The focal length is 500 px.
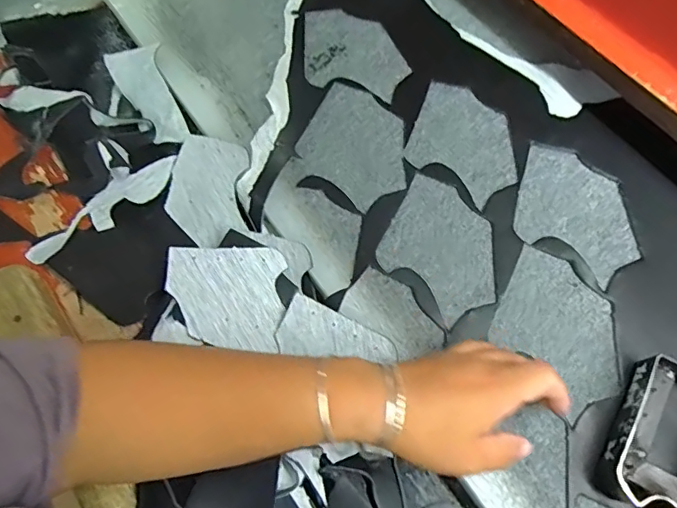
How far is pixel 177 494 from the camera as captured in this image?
0.34m

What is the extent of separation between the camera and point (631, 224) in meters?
0.44

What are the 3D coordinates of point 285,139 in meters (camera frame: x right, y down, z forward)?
(-0.052, -0.111, 0.486)

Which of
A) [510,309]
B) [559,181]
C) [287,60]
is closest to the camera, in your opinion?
[510,309]

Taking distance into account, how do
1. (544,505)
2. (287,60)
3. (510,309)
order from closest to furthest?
(544,505)
(510,309)
(287,60)

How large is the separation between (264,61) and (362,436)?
393 millimetres

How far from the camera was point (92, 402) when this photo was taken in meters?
0.29

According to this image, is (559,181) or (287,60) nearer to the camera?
(559,181)

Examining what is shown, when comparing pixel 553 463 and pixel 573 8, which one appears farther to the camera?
pixel 573 8

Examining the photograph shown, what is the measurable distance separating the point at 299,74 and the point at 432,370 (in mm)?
341

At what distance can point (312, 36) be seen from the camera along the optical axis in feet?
1.75

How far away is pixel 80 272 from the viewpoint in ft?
1.50

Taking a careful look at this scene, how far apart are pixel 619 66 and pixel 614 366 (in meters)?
0.25

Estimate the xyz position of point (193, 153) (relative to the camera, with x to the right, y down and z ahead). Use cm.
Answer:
(-14.6, -10.2, 50.6)

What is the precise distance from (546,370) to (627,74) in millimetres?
271

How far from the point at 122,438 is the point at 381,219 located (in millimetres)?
267

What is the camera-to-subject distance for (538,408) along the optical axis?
15.25 inches

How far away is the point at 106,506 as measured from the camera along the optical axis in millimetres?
351

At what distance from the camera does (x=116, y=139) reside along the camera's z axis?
515 mm

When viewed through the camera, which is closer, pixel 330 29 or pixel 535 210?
pixel 535 210

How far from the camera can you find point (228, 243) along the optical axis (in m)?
0.45

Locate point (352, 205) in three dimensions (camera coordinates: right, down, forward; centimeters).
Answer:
(1.3, -4.5, 46.0)

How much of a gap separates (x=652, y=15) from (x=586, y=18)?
5.7 centimetres
